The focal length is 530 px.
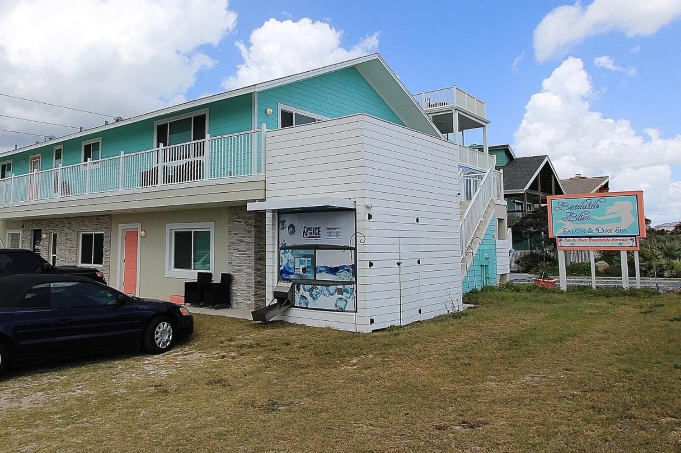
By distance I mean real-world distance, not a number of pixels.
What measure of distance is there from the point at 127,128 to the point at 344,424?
50.3 feet

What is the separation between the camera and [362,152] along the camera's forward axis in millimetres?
10130

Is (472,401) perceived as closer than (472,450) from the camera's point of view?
No

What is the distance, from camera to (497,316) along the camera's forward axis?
39.3 ft

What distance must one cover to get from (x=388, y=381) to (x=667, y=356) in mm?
4052

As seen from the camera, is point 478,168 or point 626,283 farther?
point 478,168

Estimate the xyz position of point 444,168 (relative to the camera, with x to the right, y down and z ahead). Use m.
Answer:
(2.50, -1.42, 13.18)

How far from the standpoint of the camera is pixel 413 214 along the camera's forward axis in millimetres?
11706

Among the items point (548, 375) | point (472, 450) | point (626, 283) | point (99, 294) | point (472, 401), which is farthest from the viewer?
point (626, 283)

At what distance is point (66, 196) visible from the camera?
1634cm

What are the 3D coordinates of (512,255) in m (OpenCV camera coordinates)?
(9.07, 1.52, 29.20)

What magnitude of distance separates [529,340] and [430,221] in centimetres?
394

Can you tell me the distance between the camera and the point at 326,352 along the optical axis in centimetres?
854

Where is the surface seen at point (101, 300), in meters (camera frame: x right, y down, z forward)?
(-3.76, 1.17, 8.20)

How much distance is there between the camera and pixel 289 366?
771 cm

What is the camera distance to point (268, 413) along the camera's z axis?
5.59 m

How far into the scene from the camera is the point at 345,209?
10312 mm

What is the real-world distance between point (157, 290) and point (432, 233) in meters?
8.34

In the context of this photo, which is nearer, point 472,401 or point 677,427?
point 677,427

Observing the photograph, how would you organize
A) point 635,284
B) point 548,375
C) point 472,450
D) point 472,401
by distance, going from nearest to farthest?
point 472,450 → point 472,401 → point 548,375 → point 635,284

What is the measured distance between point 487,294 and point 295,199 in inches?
313

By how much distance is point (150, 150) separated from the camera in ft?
44.3

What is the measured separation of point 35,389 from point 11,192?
1528cm
